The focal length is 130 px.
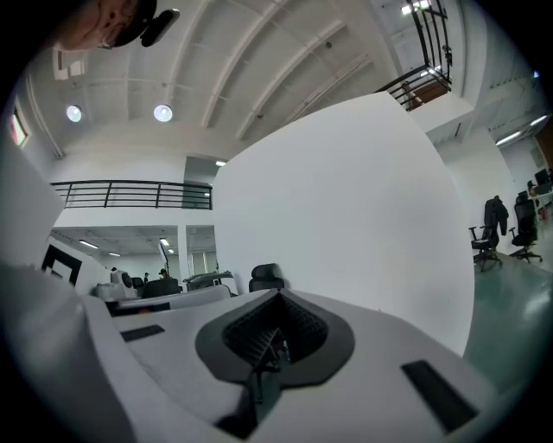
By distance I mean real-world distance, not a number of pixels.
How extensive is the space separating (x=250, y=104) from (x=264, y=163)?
13.876 ft

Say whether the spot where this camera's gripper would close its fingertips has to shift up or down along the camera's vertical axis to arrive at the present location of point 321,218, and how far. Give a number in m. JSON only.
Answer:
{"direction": "up", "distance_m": 0.086}

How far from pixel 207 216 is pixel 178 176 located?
202.5cm

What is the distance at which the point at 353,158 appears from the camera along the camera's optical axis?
0.668 m

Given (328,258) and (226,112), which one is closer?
(328,258)

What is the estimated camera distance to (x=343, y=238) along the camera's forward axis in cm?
72.5

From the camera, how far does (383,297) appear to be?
0.519m

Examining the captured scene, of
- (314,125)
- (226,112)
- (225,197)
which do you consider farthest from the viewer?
(226,112)

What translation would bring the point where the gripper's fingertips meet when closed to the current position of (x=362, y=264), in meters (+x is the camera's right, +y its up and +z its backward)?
(0.471, -0.172, -0.522)

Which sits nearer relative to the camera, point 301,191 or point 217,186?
point 301,191

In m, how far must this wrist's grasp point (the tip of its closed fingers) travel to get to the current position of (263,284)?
1.188

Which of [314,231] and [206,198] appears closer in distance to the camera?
[314,231]

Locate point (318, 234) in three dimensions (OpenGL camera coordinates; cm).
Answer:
(27.3, -7.2, -86.2)

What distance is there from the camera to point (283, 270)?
1110 mm

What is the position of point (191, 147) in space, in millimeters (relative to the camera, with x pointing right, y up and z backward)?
(-3167, 2769, -3841)

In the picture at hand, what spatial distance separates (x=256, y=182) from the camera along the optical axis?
1.524m

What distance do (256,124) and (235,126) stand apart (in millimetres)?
843

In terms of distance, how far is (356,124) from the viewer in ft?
2.070

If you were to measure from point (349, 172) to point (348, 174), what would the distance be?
0.038ft

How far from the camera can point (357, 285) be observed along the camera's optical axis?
63.8cm

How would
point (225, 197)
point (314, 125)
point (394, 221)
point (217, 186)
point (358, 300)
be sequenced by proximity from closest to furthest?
point (394, 221)
point (358, 300)
point (314, 125)
point (225, 197)
point (217, 186)

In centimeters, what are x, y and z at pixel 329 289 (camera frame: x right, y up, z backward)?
(33.8, -43.4, -77.2)

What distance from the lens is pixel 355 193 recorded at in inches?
26.40

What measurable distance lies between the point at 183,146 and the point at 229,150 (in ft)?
5.731

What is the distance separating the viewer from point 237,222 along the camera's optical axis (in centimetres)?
192.9

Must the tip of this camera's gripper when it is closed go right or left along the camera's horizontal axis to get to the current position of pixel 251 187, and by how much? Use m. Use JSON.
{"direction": "left", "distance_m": 0.342}

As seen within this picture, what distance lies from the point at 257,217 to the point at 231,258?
1.089m
